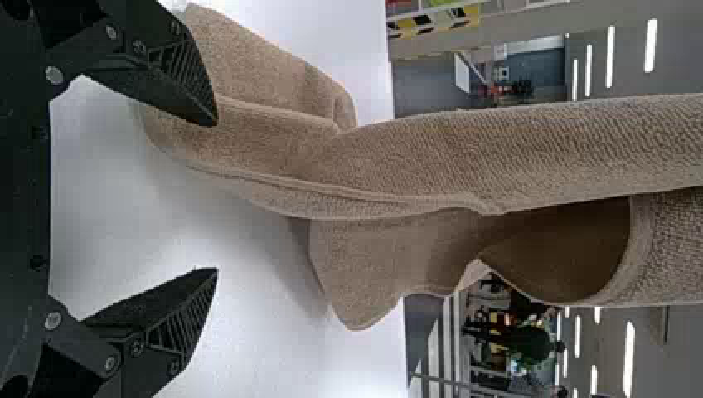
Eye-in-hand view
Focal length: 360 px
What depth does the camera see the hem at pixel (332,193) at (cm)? I'd estimate 19.5 centimeters.
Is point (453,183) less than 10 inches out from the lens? Yes
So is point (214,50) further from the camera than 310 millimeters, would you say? No
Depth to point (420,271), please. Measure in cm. The camera is 29.9 centimeters from point (420,271).
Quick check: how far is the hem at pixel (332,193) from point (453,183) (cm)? Roughly 6.3 centimeters.
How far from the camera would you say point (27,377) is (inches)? About 3.4 inches.
